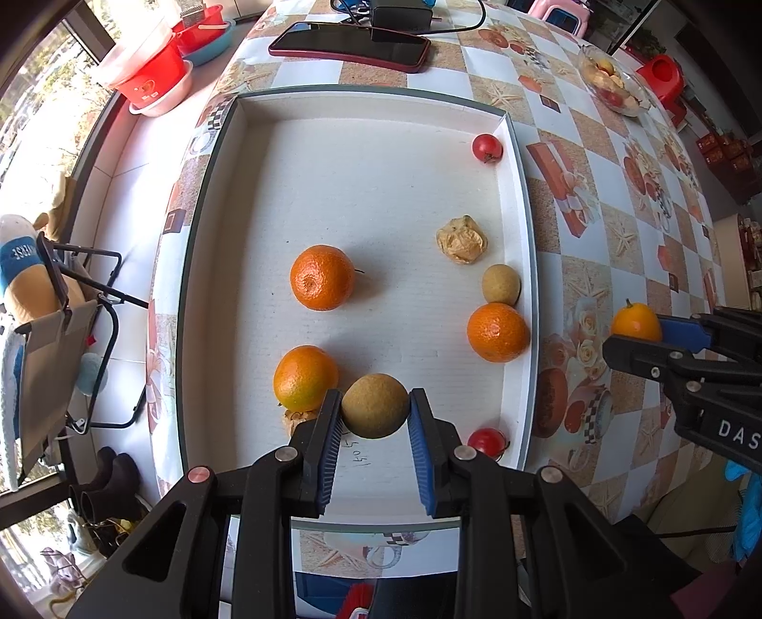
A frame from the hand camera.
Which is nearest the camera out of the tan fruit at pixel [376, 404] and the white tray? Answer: the tan fruit
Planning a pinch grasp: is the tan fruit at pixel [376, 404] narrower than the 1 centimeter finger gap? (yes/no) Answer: no
